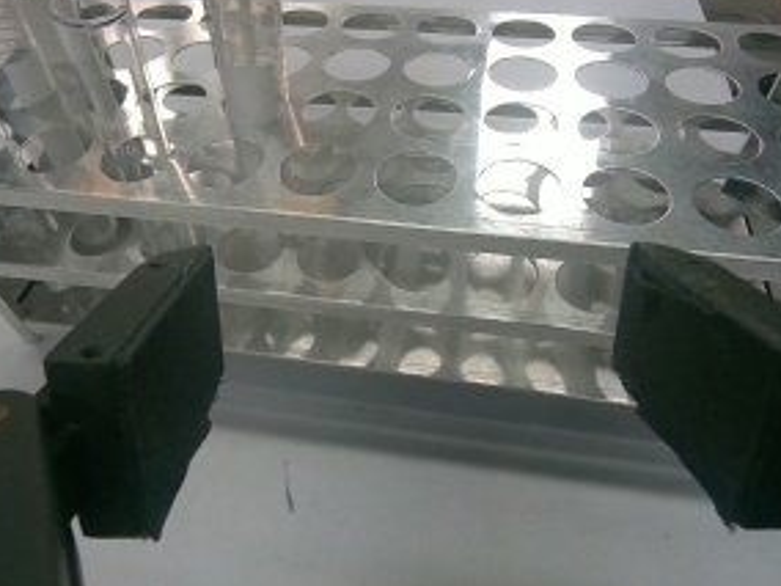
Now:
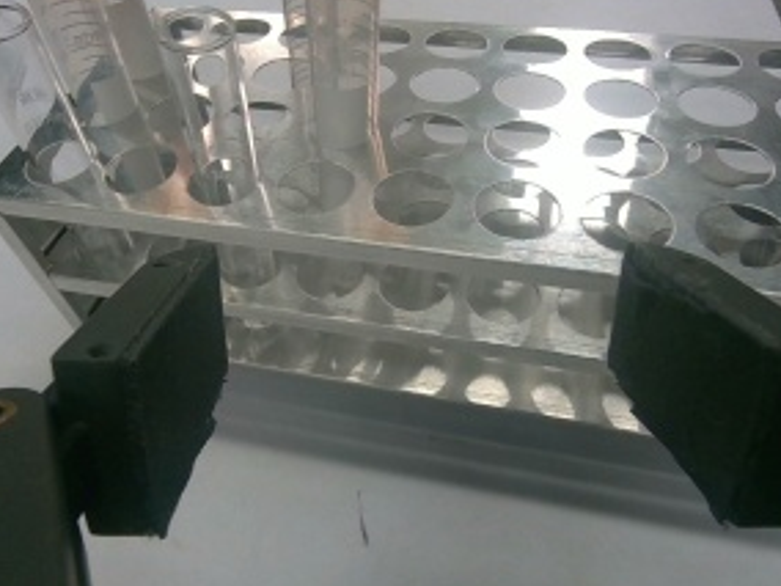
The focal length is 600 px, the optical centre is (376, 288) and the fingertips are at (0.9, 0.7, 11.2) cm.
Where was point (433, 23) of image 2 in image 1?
[347, 6]
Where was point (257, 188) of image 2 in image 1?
[170, 164]
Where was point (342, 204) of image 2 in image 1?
[251, 178]
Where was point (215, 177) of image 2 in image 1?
[129, 154]
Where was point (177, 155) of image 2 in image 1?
[92, 135]
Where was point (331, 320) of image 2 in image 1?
[267, 296]
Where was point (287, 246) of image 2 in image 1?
[212, 220]
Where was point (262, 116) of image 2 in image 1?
[183, 98]
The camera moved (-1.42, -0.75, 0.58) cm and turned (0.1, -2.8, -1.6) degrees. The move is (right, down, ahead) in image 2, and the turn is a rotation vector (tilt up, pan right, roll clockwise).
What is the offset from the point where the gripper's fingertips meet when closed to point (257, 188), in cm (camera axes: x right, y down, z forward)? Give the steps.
In image 1: (170, 164)
Lens distortion: small
Without the rotation = (170, 164) rotated by (-0.1, 2.8, 1.6) degrees = (206, 162)
Disparity in x = 206 - 257 = -51 px
Pixels from centre = 206 - 376 = -170 px
Depth = (focal length · move right - pixels from centre · move ahead) / disparity = (600 · (-1.42) - (-170) · 0.58) / (-51) = (-852 - (-98.6)) / (-51) = -753.4 / (-51) = 14.8 cm
Right of the camera = (x - centre x) · depth / focal length = (257 - 376) · 14.8 / 600 = -2.9 cm
Down from the camera = (y - centre y) · depth / focal length = (188 - 288) · 14.8 / 600 = -2.5 cm
Offset = (right, down, depth) - fingertips = (-2.9, -2.5, 14.8) - (0.9, 0.7, 11.2) = (-3.8, -3.2, 3.6) cm
Would closing now pinch that exact spot? no
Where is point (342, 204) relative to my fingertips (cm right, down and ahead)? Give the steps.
In image 1: (251, 178)
Lens distortion: small
Without the rotation = (251, 178) rotated by (-0.1, 2.8, 1.6) degrees = (284, 177)
Disparity in x = 284 - 342 = -58 px
Pixels from centre = 284 - 376 = -92 px
Depth = (focal length · move right - pixels from centre · move ahead) / disparity = (600 · (-1.42) - (-92) · 0.58) / (-58) = (-852 - (-53.36)) / (-58) = -798.64 / (-58) = 13.8 cm
Right of the camera = (x - centre x) · depth / focal length = (342 - 376) · 13.8 / 600 = -0.8 cm
Down from the camera = (y - centre y) · depth / focal length = (204 - 288) · 13.8 / 600 = -1.9 cm
Offset = (right, down, depth) - fingertips = (-0.8, -1.9, 13.8) - (0.9, 0.7, 11.2) = (-1.7, -2.6, 2.6) cm
Would closing now pinch that exact spot? no
